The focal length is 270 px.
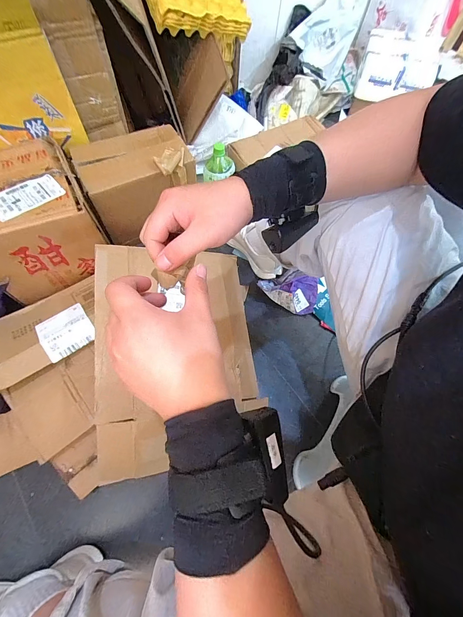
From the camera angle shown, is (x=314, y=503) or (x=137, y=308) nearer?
(x=137, y=308)

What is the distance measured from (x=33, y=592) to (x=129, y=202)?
77.2 cm

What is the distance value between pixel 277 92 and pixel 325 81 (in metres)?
0.207

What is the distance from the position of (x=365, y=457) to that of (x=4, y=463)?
0.704m

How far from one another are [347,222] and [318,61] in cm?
115.7

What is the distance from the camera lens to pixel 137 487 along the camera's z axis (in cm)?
65.8

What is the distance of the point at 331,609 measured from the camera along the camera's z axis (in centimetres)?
22.4

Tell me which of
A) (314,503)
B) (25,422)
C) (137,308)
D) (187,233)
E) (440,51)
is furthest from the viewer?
(440,51)

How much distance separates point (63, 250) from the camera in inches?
24.27

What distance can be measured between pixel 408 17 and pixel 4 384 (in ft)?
5.466

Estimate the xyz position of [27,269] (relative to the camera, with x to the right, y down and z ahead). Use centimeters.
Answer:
(-46.2, -9.0, 61.3)

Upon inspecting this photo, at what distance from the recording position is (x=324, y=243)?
42.3 cm

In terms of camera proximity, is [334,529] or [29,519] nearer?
[334,529]

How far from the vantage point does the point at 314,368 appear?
0.737 meters

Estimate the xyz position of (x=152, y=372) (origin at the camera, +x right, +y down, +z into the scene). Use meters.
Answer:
(-0.056, 0.045, 0.191)

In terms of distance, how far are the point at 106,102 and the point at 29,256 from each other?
46.4cm

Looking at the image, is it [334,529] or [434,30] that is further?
[434,30]

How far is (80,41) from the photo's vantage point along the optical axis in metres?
0.609

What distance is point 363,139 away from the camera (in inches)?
11.98

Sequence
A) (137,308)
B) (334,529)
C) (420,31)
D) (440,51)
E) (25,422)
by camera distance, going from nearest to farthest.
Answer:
(137,308), (334,529), (25,422), (420,31), (440,51)

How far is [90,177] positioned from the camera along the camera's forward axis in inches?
24.74

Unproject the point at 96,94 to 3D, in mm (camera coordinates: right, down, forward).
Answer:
(-347, -549, 693)

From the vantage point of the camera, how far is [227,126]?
40.52 inches
